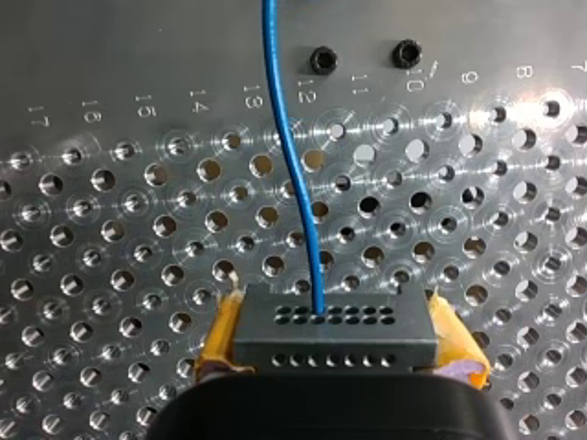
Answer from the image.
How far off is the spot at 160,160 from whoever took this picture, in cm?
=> approx. 21.4 centimeters
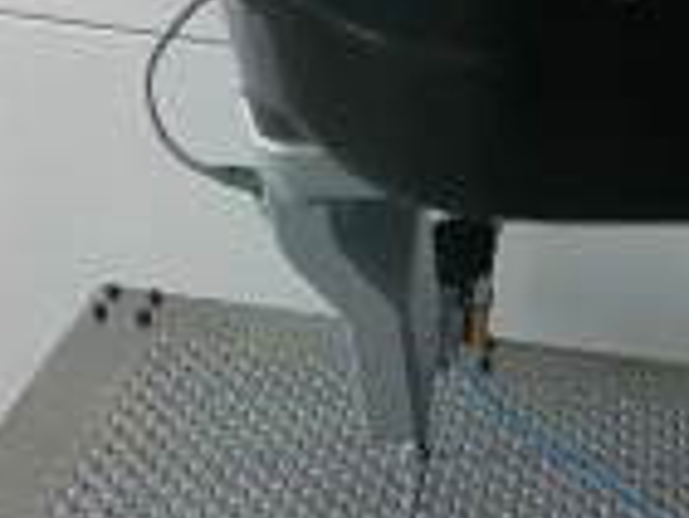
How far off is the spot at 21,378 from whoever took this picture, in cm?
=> approx. 172.8 centimeters
